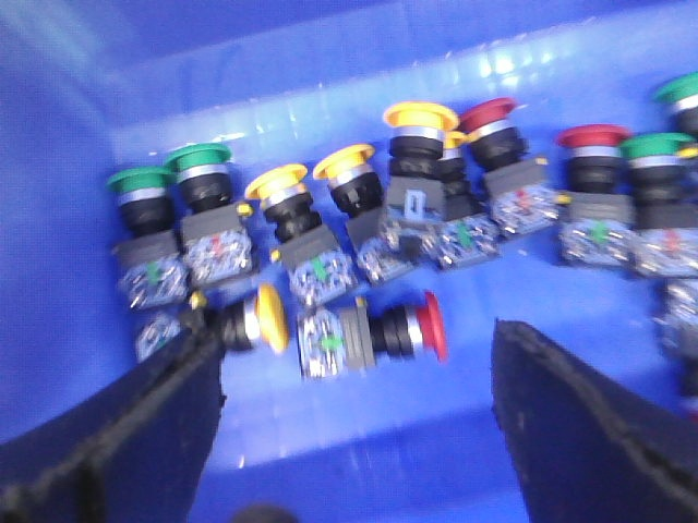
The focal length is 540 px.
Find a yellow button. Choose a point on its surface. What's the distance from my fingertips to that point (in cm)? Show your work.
Where the fingertips would meet: at (348, 392), depth ≈ 11.6 cm
Yellow button: at (285, 177), depth ≈ 28.7 cm
Forward = object depth - fingertip depth = 28.7 - 11.6 = 17.1 cm
Right of the fingertips ≈ -3.4 cm
Down from the fingertips ≈ -6.6 cm
Distance = sqrt(forward^2 + right^2 + down^2) = sqrt(17.1^2 + (-3.4)^2 + (-6.6)^2) = 18.6 cm
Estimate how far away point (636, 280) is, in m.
0.30
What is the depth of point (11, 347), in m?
0.20
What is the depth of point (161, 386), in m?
0.09
